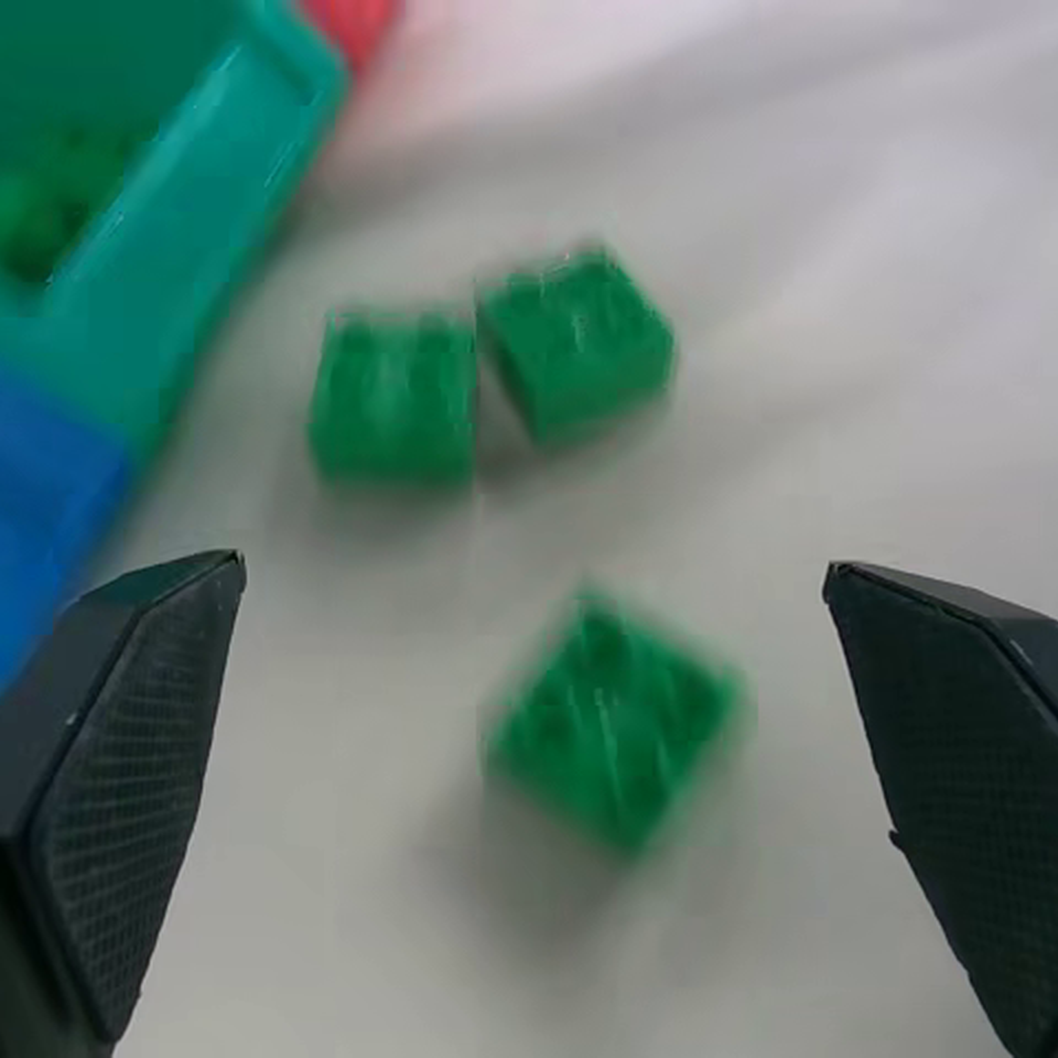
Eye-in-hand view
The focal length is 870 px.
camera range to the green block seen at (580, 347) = 17.1 centimeters
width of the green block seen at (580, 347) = 3.3 centimeters
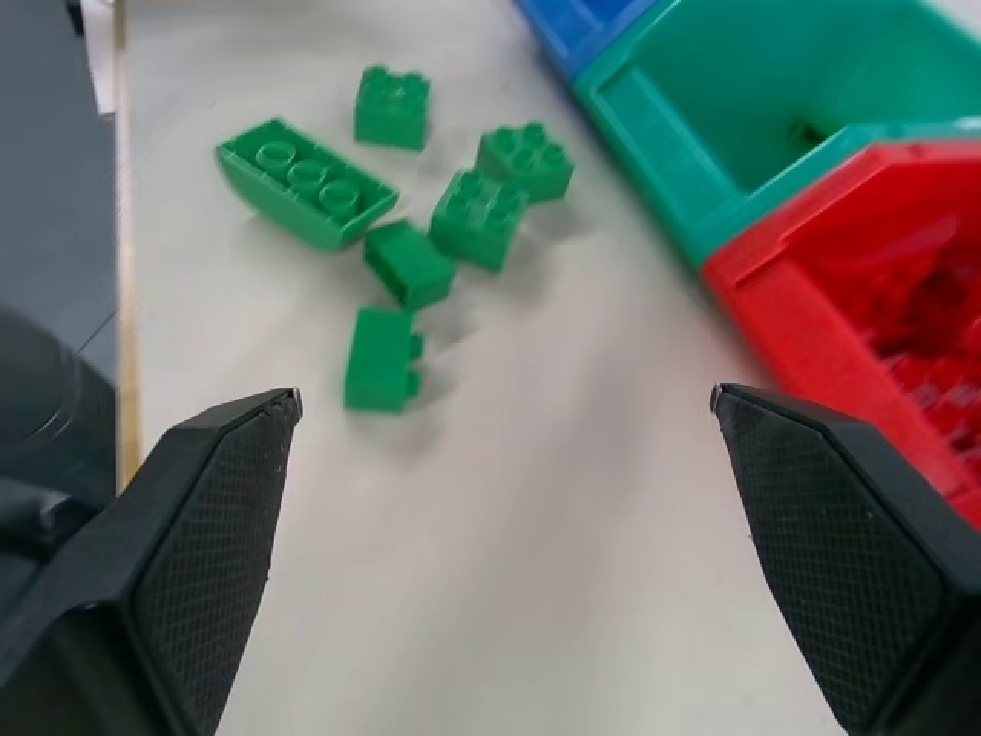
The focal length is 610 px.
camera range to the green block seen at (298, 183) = 21.9 centimeters
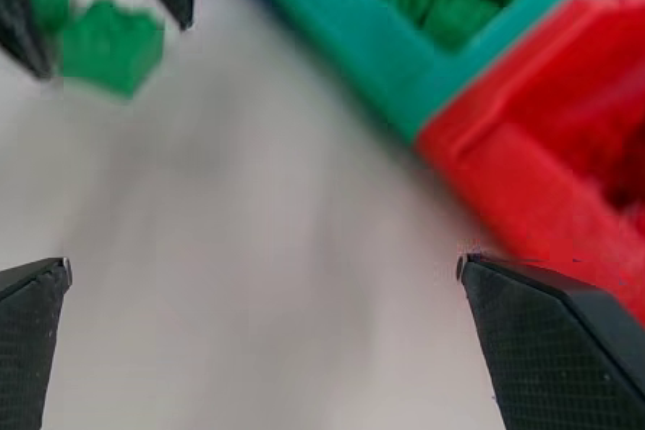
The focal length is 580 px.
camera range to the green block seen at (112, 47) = 21.3 centimeters
